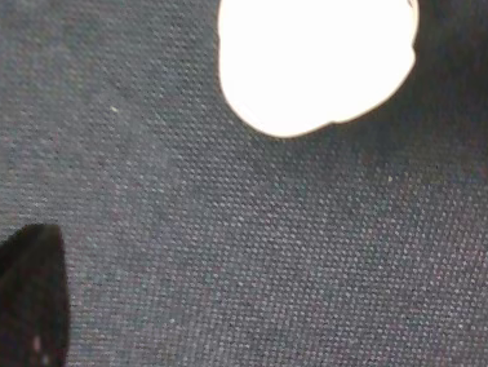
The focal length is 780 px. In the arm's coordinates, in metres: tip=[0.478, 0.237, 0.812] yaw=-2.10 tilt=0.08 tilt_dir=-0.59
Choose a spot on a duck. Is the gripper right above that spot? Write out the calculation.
Duck: pixel (316, 29)
Spot straight below the gripper: (284, 134)
Error right in the picture ≈ 0.007 m
Error up in the picture ≈ 0.028 m
Picture right, in the arm's axes = (cos(yaw), sin(yaw)) = (cos(-2.10), sin(-2.10)) = (-0.505, -0.863)
Picture up, in the arm's axes = (-sin(yaw), cos(yaw)) = (0.863, -0.505)
Move = error right * picture right + error up * picture up = 0.007 * (-0.505, -0.863) + 0.028 * (0.863, -0.505) = (0.021, -0.020) m
Target = tip + move = (0.478, 0.237) + (0.021, -0.020) = (0.499, 0.217) m
Length of the move = sqrt(0.021^2 + (-0.020)^2) = 0.029 m
Lined up (within 0.02 m)? 0.029 >= 0.02, so no
